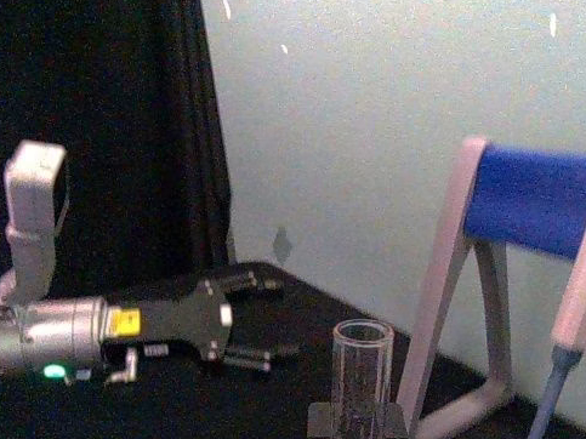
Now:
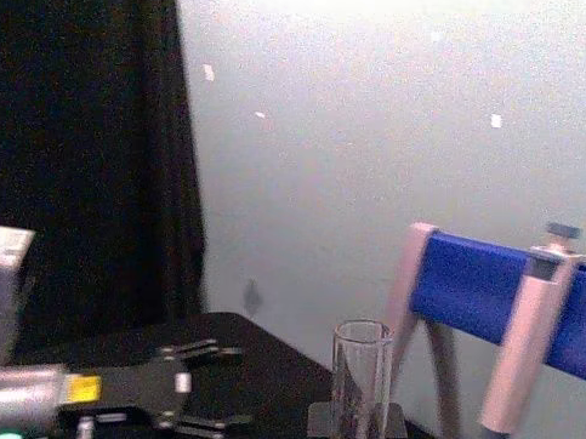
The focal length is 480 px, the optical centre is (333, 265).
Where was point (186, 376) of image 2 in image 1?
[228, 309]
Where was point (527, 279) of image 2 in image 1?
out of view
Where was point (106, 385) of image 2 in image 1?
[147, 318]
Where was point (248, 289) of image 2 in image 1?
[277, 235]
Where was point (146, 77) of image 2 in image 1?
[161, 16]
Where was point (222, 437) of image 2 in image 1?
[269, 367]
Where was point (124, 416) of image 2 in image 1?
[166, 349]
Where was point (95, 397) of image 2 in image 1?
[136, 330]
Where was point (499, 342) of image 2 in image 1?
[567, 257]
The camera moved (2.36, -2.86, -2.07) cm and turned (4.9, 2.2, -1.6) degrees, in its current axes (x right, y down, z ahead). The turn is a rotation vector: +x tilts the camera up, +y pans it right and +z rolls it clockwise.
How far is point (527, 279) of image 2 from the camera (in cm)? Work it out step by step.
In image 1: out of view, so can't triangulate
Estimated depth ≈ 29.1 cm
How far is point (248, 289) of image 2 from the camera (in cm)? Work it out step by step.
In image 1: (277, 235)
Lens distortion: small
With the camera's turn undone = (277, 235) rotated by (-4.9, -2.2, 1.6) degrees = (259, 274)
Parallax in y = 274 - 289 = -15 px
Pixels from centre = 274 - 265 = 9 px
Depth = (focal length × move down - pixels from centre × move ahead) / parallax = (480 × (-2.86) - 9 × (-2.07)) / (-15) = (-1372.8 - (-18.63)) / (-15) = -1354.17 / (-15) = 90.3 cm
